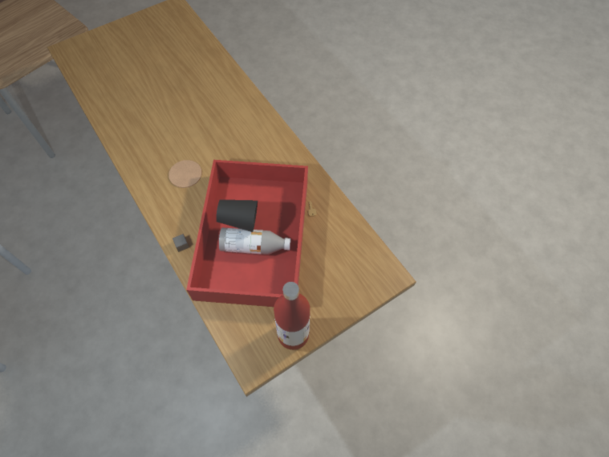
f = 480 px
Prompt: i need the depth for the block at pixel (180, 242)
(in metres) A rough figure will do. Format: JSON
Response: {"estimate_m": 1.2}

Prompt: Measure the straight-line distance from the cup at pixel (237, 214) to the bottle at pixel (292, 317). (in metres) A rough figure will do. Format: JSON
Response: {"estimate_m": 0.3}

Prompt: Need to know the nearer one: the spot at (209, 275) or the bottle at pixel (292, 317). Format: JSON
Response: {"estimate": "bottle at pixel (292, 317)"}

Prompt: What is the depth value of the cup at pixel (237, 214) in metres? A rough figure will do. Format: JSON
Response: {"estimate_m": 1.2}

